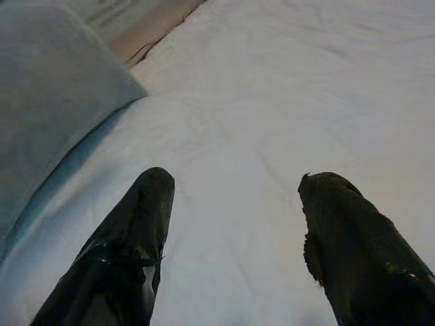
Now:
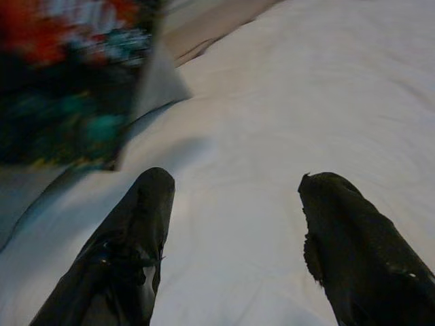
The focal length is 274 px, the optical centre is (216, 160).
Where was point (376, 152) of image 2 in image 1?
[314, 102]
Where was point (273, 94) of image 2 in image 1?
[221, 76]
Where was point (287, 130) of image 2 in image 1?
[241, 101]
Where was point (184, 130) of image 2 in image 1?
[150, 120]
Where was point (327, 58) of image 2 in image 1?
[259, 41]
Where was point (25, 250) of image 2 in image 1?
[27, 250]
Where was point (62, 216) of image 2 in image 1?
[56, 212]
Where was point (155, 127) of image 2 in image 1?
[123, 122]
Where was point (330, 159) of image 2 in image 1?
[281, 114]
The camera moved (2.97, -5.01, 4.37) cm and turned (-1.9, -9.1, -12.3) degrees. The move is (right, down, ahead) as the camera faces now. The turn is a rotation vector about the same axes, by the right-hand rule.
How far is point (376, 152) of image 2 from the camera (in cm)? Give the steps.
Same point in image 1: (314, 102)
Lens distortion: small
With the camera's turn undone = (314, 102) rotated by (1.9, 9.1, 12.3) degrees = (379, 117)
Parallax in y = 117 − 152 = -35 px
Pixels from centre = 117 − 160 = -43 px
Depth = (focal length × move down − pixels from centre × move ahead) / parallax = (274 × (-5.01) − (-43) × 4.37) / (-35) = (-1372.74 − (-187.91)) / (-35) = -1184.83 / (-35) = 33.9 cm
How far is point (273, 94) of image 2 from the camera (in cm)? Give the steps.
Same point in image 1: (221, 76)
Lens distortion: small
With the camera's turn undone = (221, 76) rotated by (1.9, 9.1, 12.3) degrees = (285, 72)
Parallax in y = 72 − 94 = -22 px
Pixels from centre = 72 − 160 = -88 px
Depth = (focal length × move down − pixels from centre × move ahead) / parallax = (274 × (-5.01) − (-88) × 4.37) / (-22) = (-1372.74 − (-384.56)) / (-22) = -988.18 / (-22) = 44.9 cm
